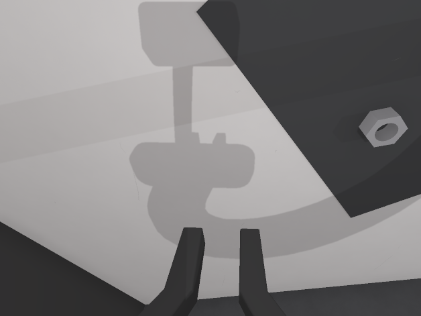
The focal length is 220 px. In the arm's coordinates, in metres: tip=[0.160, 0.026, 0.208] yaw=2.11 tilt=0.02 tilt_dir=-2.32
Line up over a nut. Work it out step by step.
Nut: at (387, 131)
Going straight down, the gripper lands at: (235, 92)
Offset right in the picture ≈ 0.182 m
Offset up in the picture ≈ -0.040 m
Picture right, in the arm's axes = (cos(yaw), sin(yaw)) = (cos(2.11), sin(2.11)) = (-0.513, 0.858)
Picture up, in the arm's axes = (-sin(yaw), cos(yaw)) = (-0.858, -0.513)
Move = offset right · picture right + offset up · picture up = 0.182 · (-0.513, 0.858) + (-0.040) · (-0.858, -0.513) = (-0.059, 0.177) m
Target = tip + move = (0.160, 0.026) + (-0.059, 0.177) = (0.101, 0.203) m
Length of the move = √((-0.059)² + 0.177²) = 0.187 m
Lined up before moving (within 0.02 m)? 0.187 ≥ 0.02, so no
